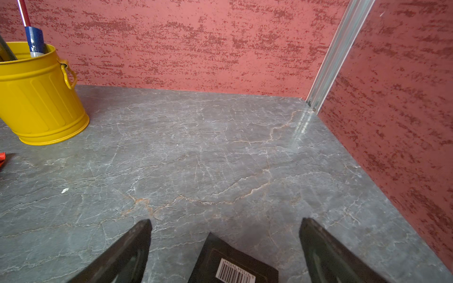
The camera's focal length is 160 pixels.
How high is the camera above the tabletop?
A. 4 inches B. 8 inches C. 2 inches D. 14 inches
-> B.
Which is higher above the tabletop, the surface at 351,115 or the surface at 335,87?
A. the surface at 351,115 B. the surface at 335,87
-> B.
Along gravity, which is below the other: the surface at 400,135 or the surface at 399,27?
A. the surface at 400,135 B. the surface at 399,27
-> A.
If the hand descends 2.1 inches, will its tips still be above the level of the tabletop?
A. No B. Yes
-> B.
